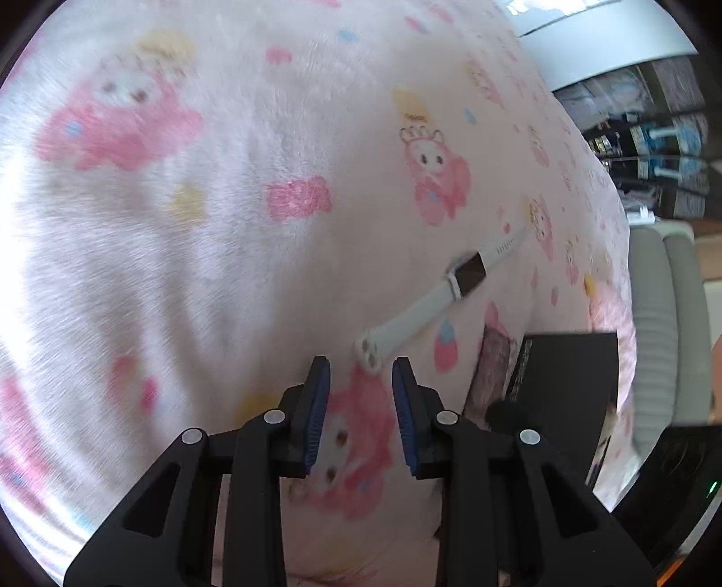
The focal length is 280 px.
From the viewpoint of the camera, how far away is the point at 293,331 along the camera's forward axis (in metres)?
0.107

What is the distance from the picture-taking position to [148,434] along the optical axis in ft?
0.229

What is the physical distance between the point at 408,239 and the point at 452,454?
0.109 m

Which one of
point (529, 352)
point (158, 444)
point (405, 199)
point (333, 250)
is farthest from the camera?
point (529, 352)

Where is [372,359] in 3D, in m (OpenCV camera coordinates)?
(0.006, 0.030, 0.128)

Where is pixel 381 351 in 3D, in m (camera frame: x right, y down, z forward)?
(0.011, 0.027, 0.131)

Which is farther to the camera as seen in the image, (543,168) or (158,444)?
(543,168)

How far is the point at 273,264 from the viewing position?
0.103 meters

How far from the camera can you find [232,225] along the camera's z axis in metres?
0.094

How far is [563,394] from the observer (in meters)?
0.190

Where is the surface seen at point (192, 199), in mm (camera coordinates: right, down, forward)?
(-61, -35, 84)

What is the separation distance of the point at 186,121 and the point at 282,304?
88 millimetres

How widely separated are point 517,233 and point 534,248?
0.043 metres

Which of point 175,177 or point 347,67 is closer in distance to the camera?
point 175,177

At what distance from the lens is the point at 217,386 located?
0.289ft

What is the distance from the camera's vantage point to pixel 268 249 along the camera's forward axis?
4.02 inches

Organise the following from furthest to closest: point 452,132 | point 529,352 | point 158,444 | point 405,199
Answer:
point 529,352
point 452,132
point 405,199
point 158,444

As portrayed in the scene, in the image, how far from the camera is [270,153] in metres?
0.102

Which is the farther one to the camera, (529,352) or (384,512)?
(529,352)

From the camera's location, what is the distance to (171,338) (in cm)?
8.0

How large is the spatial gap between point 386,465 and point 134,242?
156 mm

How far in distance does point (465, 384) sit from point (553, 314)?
0.658 ft

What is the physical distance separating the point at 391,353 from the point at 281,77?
152 millimetres
